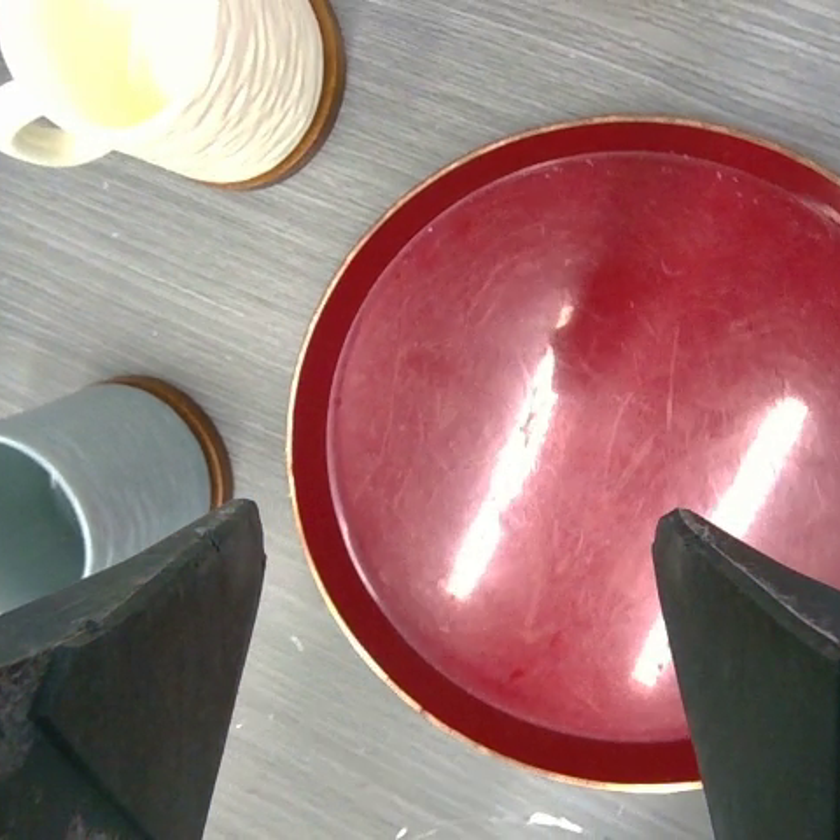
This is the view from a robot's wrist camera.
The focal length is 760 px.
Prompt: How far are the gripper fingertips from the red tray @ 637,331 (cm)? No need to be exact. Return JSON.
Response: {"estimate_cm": 21}

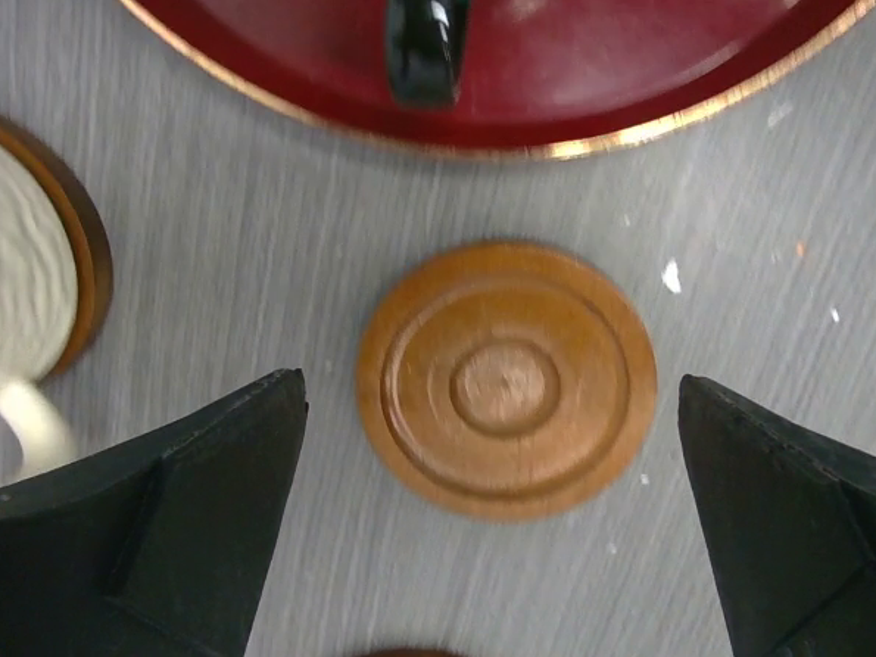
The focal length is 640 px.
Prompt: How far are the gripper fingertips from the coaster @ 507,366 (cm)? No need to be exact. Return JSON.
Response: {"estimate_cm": 8}

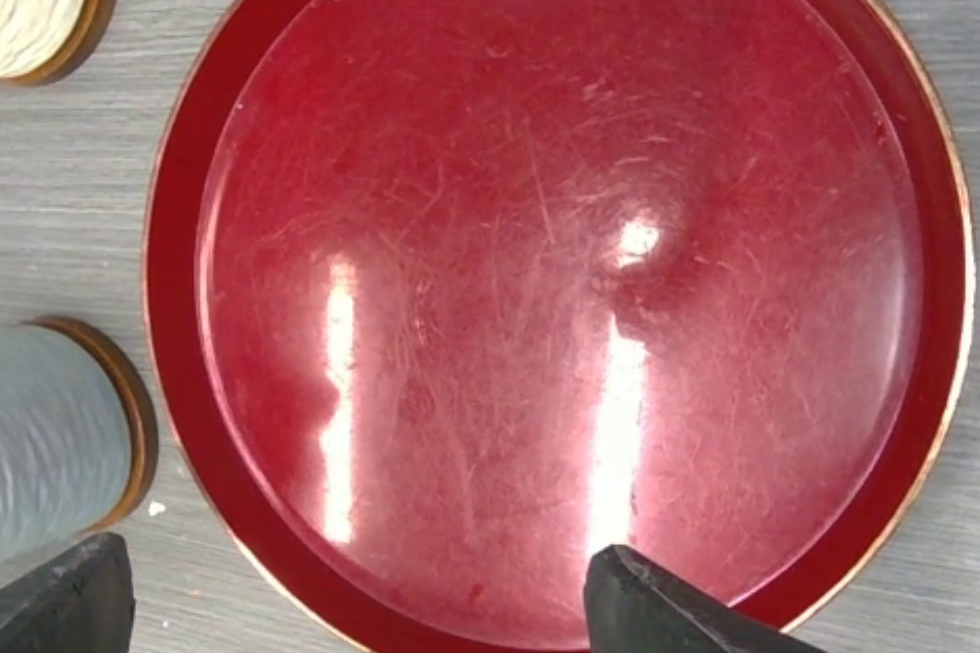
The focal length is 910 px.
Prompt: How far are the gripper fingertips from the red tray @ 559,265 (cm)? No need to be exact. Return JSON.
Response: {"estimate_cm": 22}

